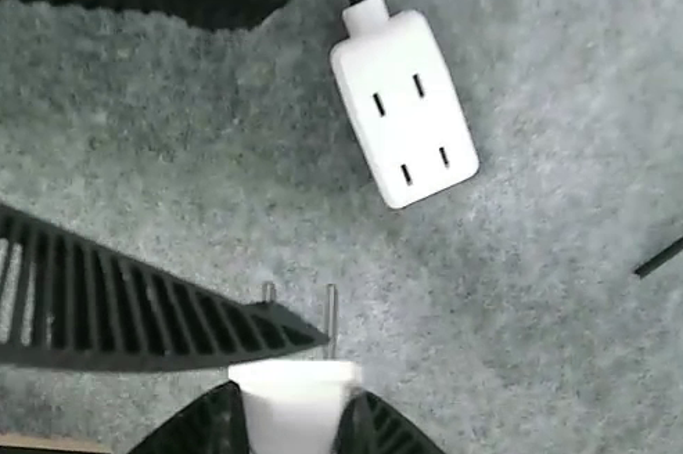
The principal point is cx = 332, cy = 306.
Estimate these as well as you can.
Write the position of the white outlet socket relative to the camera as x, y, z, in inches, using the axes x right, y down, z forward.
(0.9, -2.2, 6.9)

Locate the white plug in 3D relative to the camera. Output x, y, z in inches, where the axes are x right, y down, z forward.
(-0.3, 0.8, 4.5)

